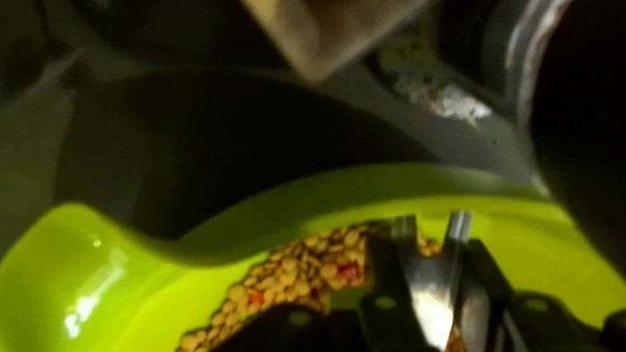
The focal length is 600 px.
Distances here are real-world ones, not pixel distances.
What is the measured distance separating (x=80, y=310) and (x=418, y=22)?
0.124 metres

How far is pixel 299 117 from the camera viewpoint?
19.2cm

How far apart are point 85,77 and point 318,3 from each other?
10.4 cm

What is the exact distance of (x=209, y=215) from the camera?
200mm

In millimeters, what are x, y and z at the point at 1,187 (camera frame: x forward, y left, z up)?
(189, 97, -4)

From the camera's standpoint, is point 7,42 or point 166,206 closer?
point 7,42

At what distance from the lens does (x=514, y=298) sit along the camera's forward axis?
0.126 metres

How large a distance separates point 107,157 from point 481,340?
0.124m

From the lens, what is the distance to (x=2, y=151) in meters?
0.186

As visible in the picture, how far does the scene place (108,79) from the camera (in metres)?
0.182

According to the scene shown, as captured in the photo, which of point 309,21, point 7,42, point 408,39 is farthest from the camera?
point 408,39

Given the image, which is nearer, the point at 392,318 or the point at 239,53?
the point at 392,318

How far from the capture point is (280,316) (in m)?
0.115

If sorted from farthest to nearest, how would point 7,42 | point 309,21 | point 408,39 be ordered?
point 408,39 > point 7,42 > point 309,21

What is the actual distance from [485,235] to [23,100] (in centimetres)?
14.3

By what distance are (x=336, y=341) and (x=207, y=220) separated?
9.3cm

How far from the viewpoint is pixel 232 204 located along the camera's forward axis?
0.200m

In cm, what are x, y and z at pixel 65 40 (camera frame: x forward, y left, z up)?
(17.6, 7.1, 3.9)

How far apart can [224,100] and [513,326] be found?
0.365 ft

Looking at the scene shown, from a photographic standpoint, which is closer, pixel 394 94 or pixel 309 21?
pixel 309 21

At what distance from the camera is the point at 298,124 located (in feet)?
0.632

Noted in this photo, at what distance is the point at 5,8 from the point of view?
13.1 cm

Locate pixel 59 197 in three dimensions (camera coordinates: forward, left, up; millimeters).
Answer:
(193, 80, -7)
